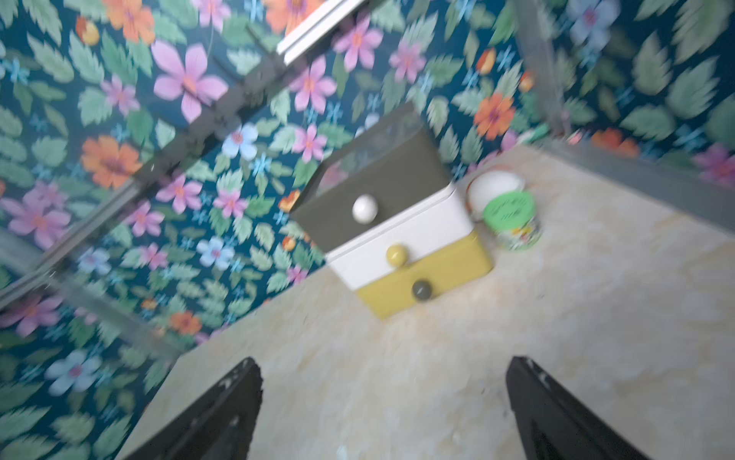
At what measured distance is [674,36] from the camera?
0.320m

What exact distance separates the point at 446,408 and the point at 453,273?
0.482 feet

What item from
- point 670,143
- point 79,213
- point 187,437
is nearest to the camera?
point 187,437

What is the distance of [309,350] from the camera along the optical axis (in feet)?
1.508

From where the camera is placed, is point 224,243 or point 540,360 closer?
point 540,360

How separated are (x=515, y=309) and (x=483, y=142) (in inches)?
15.85

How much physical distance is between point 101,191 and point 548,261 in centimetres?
93.5

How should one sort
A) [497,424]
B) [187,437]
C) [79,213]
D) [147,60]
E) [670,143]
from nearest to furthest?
[187,437] < [497,424] < [670,143] < [147,60] < [79,213]

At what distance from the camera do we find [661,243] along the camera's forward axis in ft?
0.873

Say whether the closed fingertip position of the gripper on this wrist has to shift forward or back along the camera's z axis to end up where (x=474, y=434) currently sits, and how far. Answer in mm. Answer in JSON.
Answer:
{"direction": "forward", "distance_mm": 147}

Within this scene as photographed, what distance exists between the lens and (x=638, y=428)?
19.1 cm

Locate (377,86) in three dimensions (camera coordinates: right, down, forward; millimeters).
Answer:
(-1, -263, 527)

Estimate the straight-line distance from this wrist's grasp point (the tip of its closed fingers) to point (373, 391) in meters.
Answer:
0.279

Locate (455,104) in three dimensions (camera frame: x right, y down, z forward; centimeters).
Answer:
(16.5, -24.0, 55.1)

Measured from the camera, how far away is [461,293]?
1.178 feet

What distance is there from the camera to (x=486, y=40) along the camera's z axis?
0.504 meters

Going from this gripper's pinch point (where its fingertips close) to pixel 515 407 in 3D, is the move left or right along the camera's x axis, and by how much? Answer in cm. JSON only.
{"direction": "right", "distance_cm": 4.9}

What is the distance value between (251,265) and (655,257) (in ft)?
2.600

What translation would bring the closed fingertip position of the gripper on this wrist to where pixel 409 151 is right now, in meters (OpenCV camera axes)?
(0.033, -0.123, 0.176)

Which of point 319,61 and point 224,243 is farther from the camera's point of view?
point 224,243

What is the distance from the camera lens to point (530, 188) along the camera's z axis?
431 millimetres

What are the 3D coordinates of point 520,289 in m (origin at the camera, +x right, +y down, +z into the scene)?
(0.174, 0.074, 0.316)

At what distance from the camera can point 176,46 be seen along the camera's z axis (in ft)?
1.619

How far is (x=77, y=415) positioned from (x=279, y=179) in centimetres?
71.1

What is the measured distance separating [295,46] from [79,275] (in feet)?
2.774

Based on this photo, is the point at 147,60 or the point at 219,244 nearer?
the point at 147,60

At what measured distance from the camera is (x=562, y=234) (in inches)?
13.17
